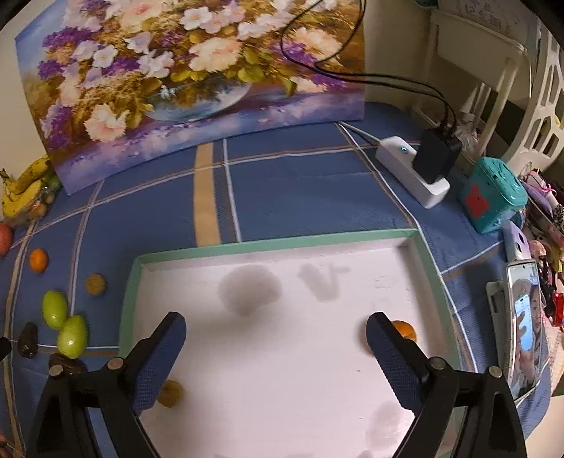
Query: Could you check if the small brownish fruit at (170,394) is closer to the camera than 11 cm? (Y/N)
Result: N
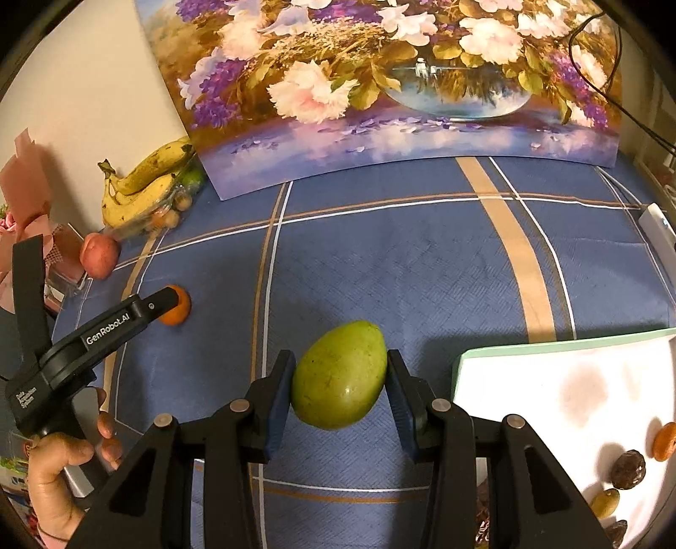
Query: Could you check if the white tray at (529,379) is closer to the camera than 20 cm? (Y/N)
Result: Y
